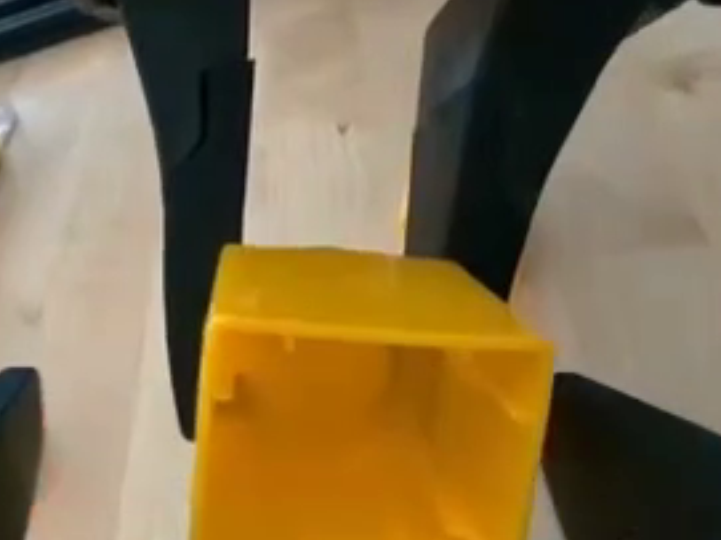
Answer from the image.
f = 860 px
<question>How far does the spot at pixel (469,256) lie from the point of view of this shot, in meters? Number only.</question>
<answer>0.122</answer>
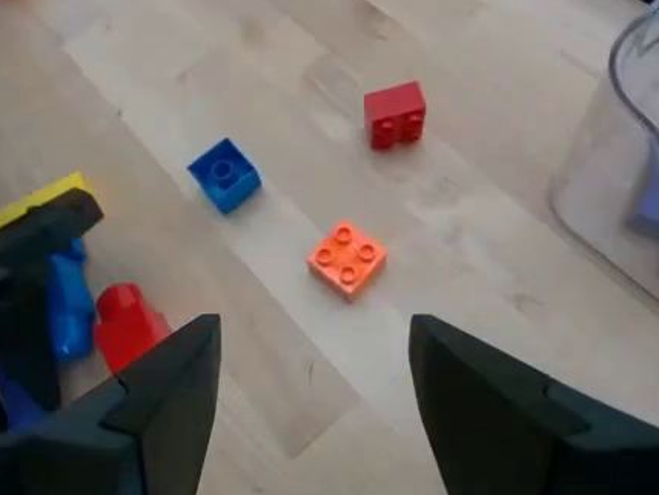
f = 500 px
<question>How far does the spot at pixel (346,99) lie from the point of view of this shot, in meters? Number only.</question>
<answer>0.333</answer>
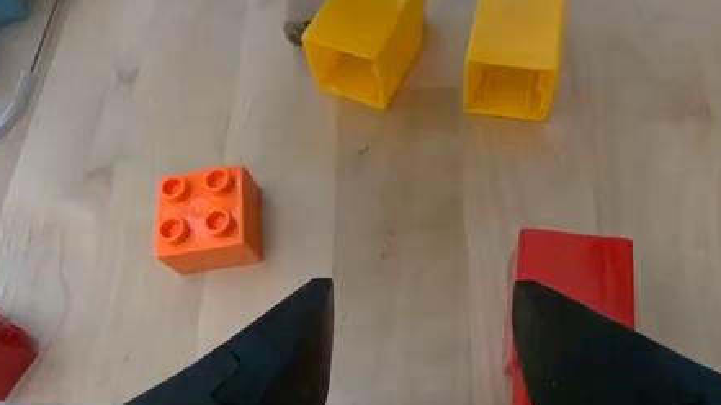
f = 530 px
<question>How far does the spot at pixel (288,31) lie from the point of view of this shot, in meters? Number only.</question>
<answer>0.240</answer>
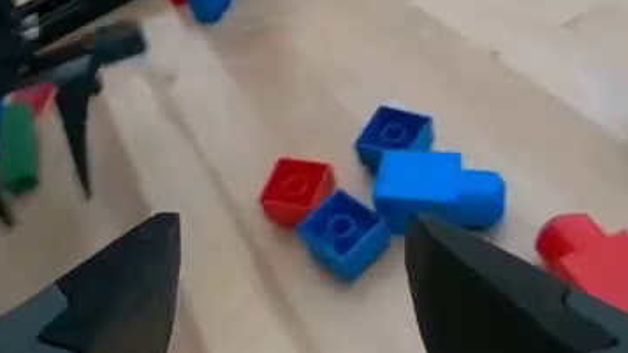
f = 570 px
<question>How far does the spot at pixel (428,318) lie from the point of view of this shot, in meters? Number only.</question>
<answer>0.099</answer>
